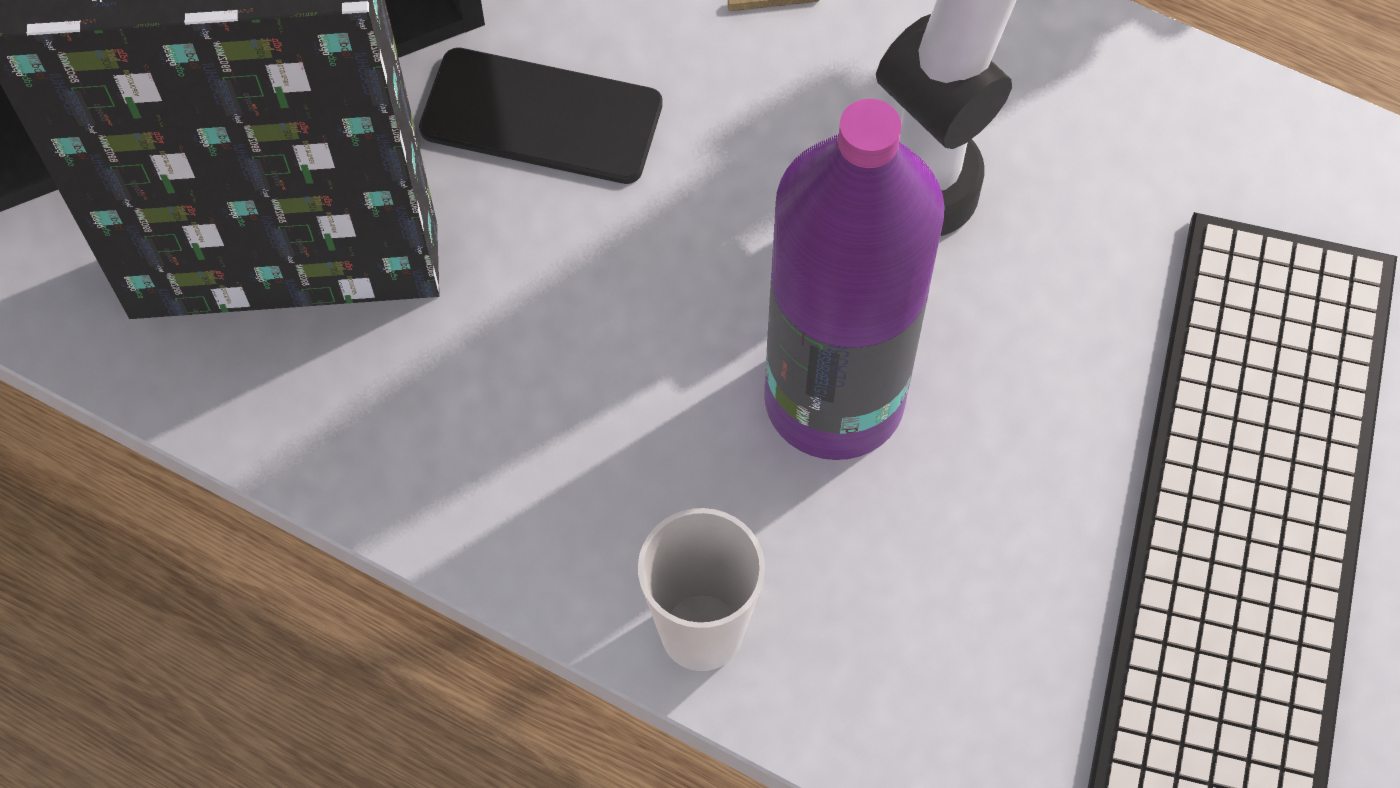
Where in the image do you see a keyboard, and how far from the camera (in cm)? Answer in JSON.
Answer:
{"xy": [1248, 516], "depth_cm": 124.6}

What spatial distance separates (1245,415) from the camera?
4.181 ft

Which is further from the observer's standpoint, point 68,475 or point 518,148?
point 68,475

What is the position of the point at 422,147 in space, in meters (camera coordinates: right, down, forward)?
(-0.183, -0.162, 1.377)

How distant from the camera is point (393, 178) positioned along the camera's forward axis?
1.195 metres

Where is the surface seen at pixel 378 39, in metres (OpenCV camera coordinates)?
(-0.167, -0.184, 1.085)

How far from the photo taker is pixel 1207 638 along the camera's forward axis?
121.4 centimetres

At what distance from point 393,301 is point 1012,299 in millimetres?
393

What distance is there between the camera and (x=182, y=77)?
108.9cm

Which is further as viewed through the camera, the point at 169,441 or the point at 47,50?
the point at 169,441

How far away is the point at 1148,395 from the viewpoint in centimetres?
129.9

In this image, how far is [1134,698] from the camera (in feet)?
3.942

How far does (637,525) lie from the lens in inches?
49.73

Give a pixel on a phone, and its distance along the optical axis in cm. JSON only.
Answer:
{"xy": [541, 115], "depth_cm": 137.7}

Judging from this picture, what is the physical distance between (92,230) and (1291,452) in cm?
72.5

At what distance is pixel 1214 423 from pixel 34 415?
1.186 metres

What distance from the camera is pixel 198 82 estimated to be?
1094 millimetres

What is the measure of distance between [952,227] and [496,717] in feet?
2.427
